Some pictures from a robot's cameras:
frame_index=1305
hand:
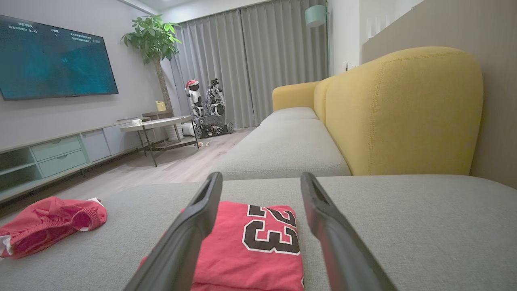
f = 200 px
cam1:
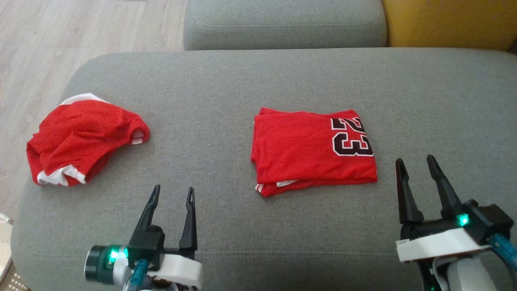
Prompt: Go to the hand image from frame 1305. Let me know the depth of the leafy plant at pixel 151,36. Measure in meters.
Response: around 2.93m

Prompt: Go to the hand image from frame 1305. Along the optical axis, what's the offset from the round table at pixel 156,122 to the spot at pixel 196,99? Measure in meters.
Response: around 1.58m

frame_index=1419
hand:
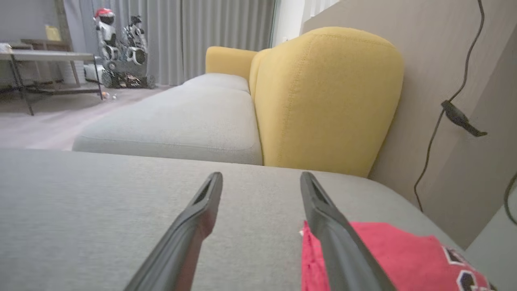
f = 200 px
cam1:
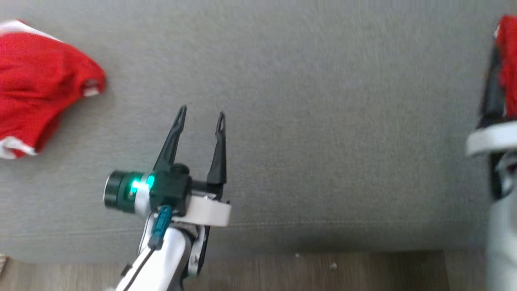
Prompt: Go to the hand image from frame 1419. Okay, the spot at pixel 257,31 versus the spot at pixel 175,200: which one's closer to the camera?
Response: the spot at pixel 175,200

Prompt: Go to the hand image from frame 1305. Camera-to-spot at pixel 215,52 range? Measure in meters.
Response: around 3.67m

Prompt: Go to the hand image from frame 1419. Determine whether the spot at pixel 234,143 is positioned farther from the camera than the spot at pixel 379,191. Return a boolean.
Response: true

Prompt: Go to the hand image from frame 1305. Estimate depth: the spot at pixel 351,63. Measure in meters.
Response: around 1.90m

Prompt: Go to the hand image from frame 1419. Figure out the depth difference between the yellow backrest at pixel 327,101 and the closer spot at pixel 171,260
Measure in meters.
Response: around 0.42m

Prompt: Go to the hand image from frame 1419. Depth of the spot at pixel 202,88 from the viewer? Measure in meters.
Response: around 1.23m

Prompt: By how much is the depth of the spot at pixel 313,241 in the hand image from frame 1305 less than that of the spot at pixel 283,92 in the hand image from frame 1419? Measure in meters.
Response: 0.21m

